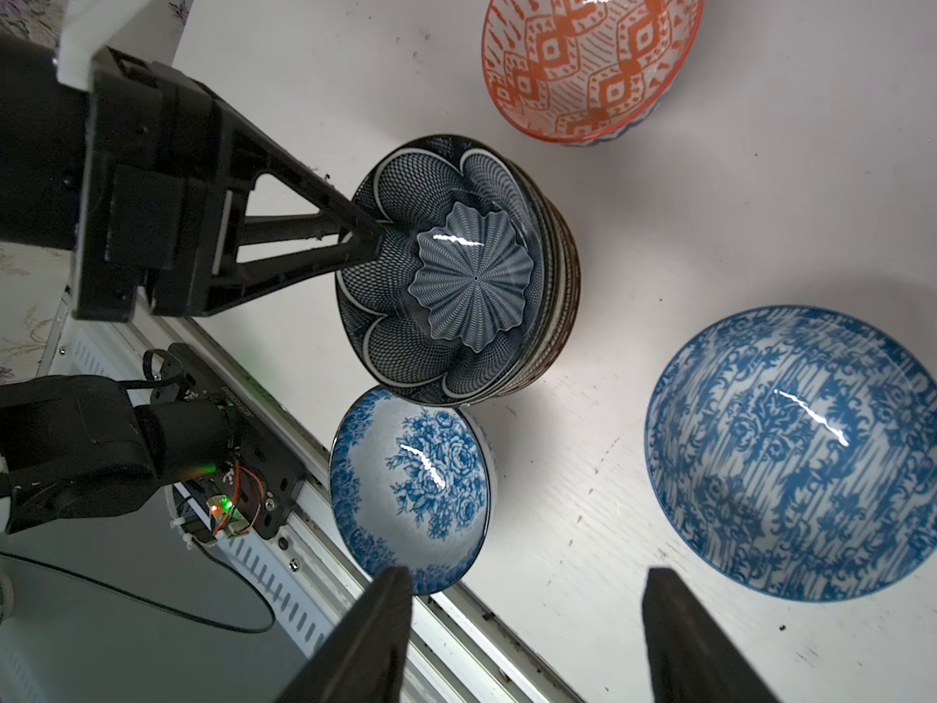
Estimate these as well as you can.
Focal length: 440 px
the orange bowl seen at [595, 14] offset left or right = Right: 4.5 cm
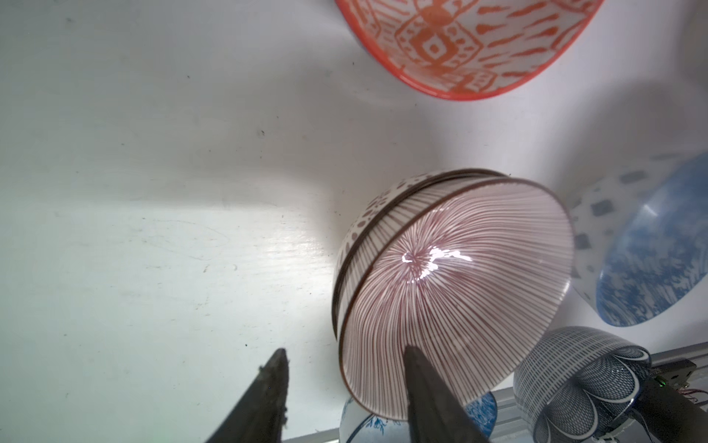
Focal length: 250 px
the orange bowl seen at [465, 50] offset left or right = Right: 5.4 cm
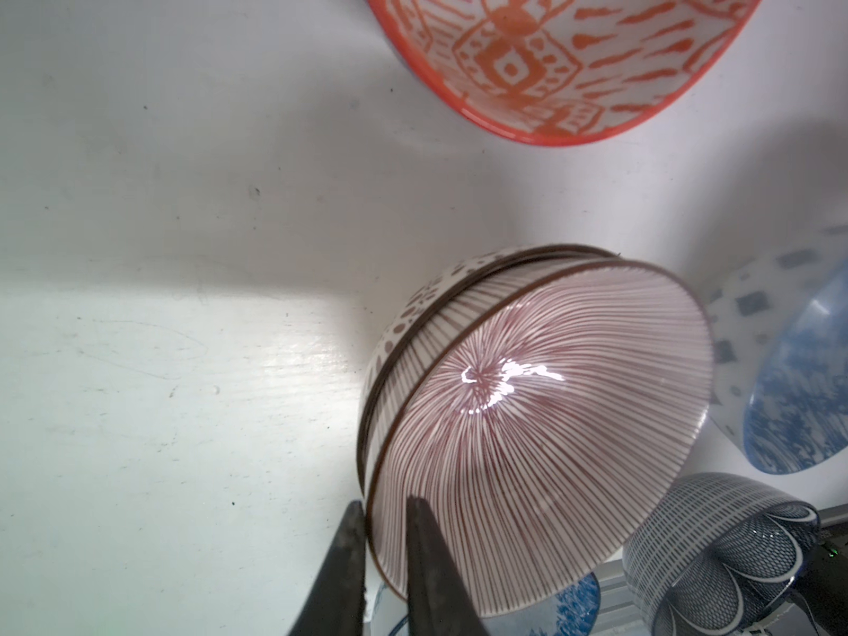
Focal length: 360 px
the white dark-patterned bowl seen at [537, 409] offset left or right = Right: 6.0 cm
